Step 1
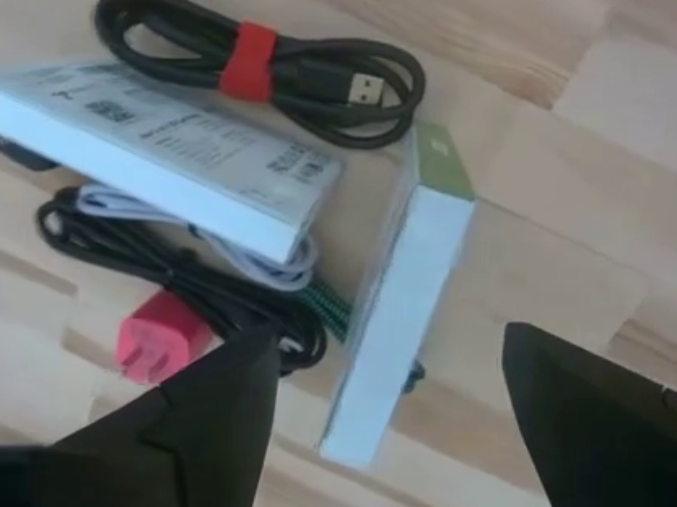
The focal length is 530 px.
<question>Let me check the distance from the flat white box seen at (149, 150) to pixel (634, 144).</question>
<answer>7.5 inches</answer>
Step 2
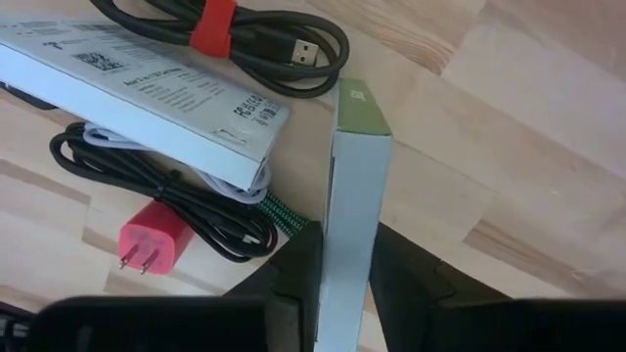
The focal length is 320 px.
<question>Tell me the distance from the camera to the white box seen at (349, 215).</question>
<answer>3.5 inches</answer>
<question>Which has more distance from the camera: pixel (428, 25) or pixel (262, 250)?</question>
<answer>pixel (262, 250)</answer>
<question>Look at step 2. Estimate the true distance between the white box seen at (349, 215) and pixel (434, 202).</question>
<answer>5.8 inches</answer>
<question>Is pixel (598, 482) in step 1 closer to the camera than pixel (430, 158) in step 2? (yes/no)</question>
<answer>yes</answer>
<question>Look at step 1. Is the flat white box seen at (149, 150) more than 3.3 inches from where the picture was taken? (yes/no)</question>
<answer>yes</answer>
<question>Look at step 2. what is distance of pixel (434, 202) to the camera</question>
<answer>8.5 inches</answer>
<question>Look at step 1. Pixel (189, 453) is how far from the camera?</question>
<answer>2.4 inches</answer>
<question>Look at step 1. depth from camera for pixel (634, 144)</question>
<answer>8.6 inches</answer>
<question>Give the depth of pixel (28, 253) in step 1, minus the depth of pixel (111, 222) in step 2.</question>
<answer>1.8 inches</answer>
